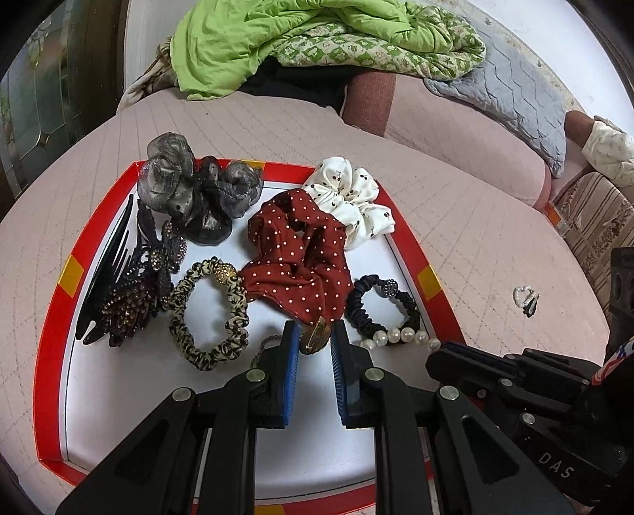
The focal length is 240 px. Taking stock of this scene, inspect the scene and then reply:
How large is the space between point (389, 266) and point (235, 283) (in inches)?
5.23

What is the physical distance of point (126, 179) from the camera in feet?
0.55

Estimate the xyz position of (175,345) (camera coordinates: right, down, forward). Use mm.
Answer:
(-80, 46, 117)

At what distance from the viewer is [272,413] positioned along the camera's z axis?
6.7cm

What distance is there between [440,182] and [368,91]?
29.0cm

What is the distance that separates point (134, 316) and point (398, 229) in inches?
8.56

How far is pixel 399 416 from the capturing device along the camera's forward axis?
2.30 inches

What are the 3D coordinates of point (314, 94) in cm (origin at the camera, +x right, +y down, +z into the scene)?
(-0.2, -42.4, 49.9)

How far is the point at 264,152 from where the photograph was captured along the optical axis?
29.9 cm

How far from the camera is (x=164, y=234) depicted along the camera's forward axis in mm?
120

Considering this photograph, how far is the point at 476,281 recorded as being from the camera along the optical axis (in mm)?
237

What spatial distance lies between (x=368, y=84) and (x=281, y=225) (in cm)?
53.3

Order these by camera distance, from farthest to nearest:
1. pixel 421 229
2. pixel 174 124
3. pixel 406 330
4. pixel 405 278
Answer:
pixel 174 124 > pixel 421 229 > pixel 405 278 > pixel 406 330

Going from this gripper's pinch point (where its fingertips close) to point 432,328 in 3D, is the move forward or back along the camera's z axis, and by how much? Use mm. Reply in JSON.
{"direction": "forward", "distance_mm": 34}

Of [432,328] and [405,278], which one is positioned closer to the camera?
[432,328]

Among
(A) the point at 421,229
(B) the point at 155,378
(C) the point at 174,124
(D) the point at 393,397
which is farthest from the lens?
(C) the point at 174,124

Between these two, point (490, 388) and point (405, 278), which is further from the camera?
point (405, 278)

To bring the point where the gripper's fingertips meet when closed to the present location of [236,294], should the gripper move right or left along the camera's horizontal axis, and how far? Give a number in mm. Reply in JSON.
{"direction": "left", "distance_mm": 43}

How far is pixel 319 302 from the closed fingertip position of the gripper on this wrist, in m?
0.02

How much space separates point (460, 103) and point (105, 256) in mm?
751

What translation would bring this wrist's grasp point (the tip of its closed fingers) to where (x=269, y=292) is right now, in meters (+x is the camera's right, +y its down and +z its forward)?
(-0.026, -0.019, 0.007)

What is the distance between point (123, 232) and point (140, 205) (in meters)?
0.03

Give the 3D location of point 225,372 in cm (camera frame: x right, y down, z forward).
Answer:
(-4.9, 5.9, 11.6)

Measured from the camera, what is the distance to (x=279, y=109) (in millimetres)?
417

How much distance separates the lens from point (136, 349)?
0.11 m

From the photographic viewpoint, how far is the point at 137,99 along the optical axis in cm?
41.1

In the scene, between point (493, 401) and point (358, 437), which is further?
point (358, 437)
